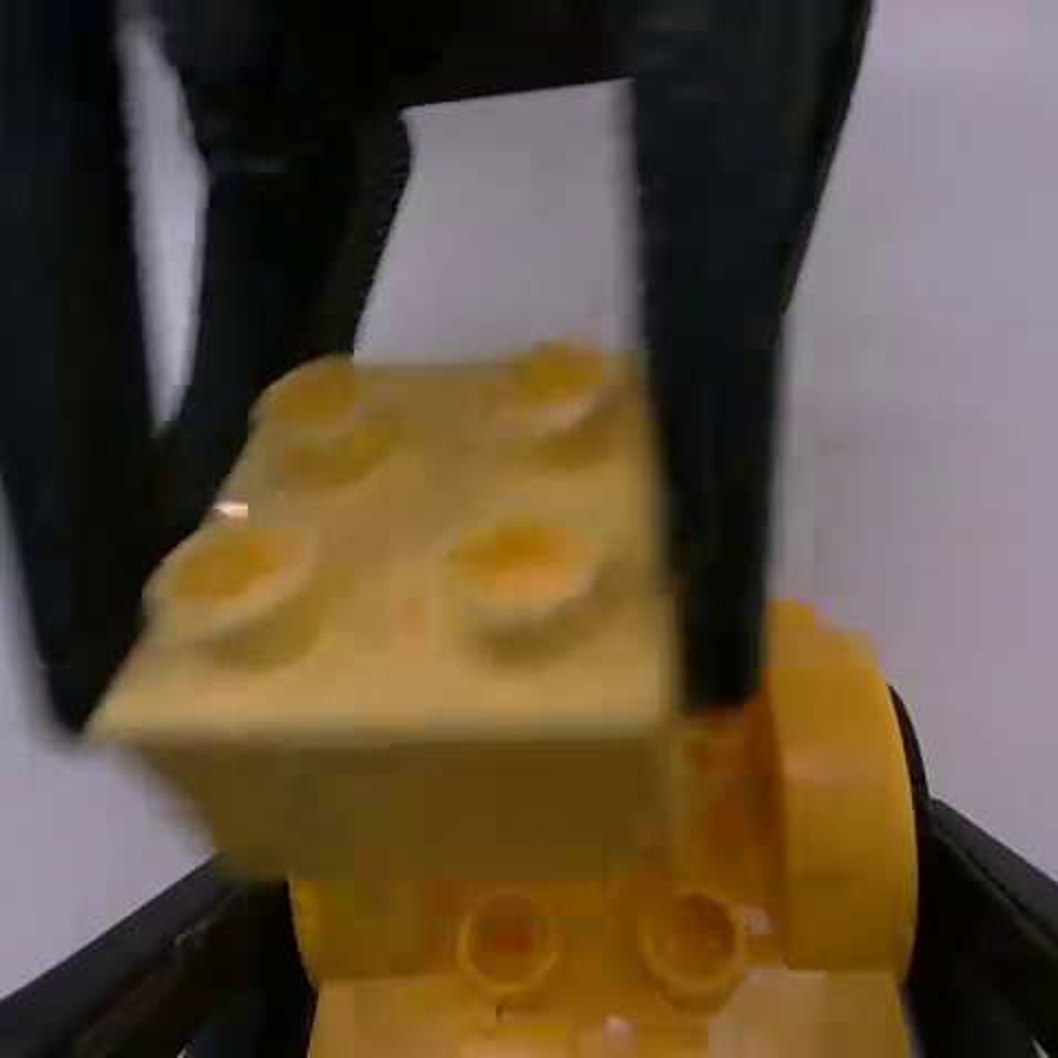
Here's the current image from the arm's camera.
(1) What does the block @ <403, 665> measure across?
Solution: The block @ <403, 665>: about 3.1 cm.
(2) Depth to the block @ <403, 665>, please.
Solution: The depth is 4.9 cm.
